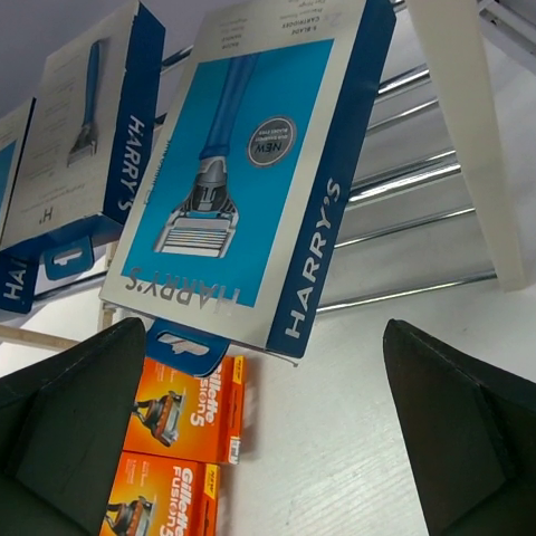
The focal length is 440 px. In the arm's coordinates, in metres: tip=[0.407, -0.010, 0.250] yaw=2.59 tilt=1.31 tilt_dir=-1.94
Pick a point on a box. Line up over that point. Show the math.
Box: pixel (223, 257)
Spot straight below the gripper: (434, 391)
Gap right in the picture ≈ -0.036 m
Gap up in the picture ≈ 0.041 m
Picture right, in the arm's axes = (cos(yaw), sin(yaw)) = (cos(2.59), sin(2.59)) = (-0.852, 0.524)
Picture up, in the arm's axes = (-sin(yaw), cos(yaw)) = (-0.524, -0.852)
Move = gap right × picture right + gap up × picture up = -0.036 × (-0.852, 0.524) + 0.041 × (-0.524, -0.852) = (0.009, -0.054) m
Goal = tip + move = (0.407, -0.010) + (0.009, -0.054) = (0.416, -0.064) m
Length of the move = √(0.009² + (-0.054)²) = 0.055 m
Already lined up (within 0.02 m)? 0.055 ≥ 0.02, so no
